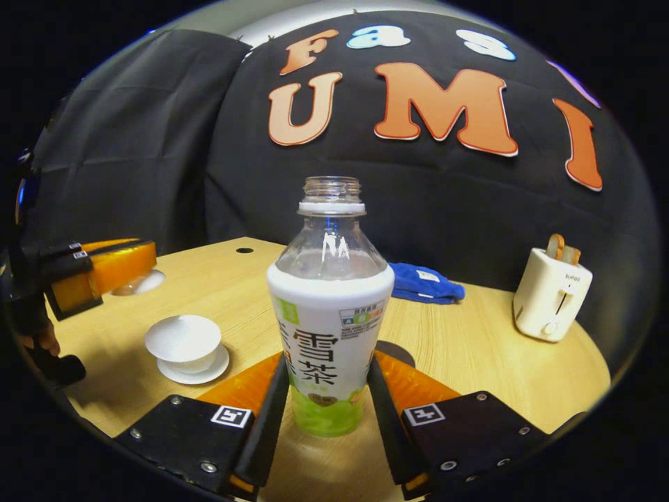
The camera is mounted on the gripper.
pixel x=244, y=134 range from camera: 0.701 m
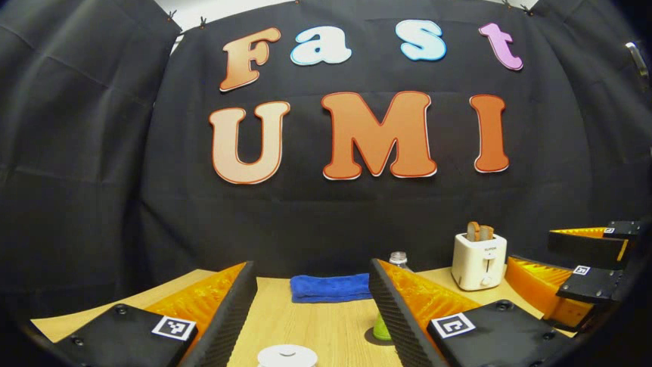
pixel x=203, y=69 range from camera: 0.949 m
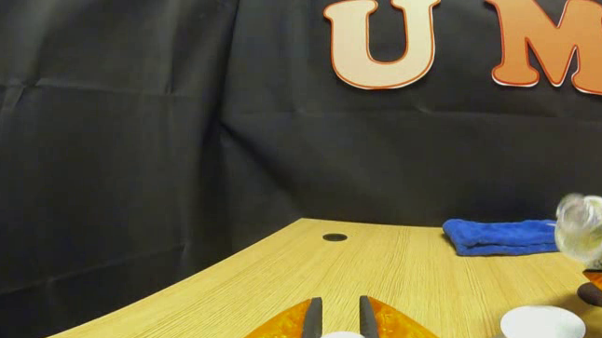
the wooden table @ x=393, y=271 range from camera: 0.494 m
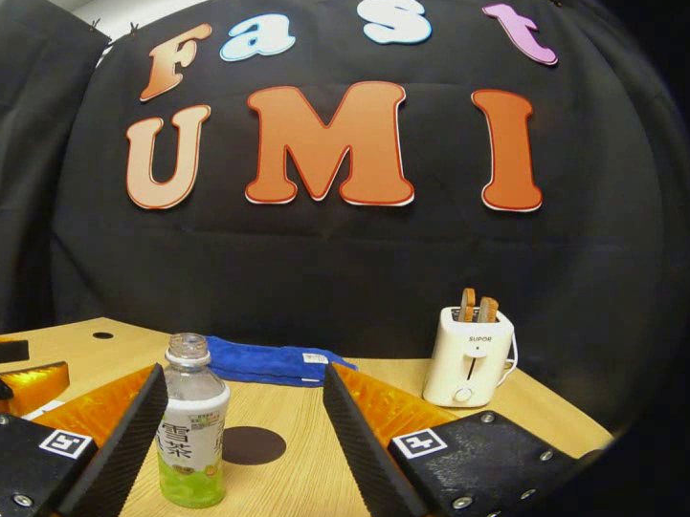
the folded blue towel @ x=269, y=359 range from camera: 0.550 m
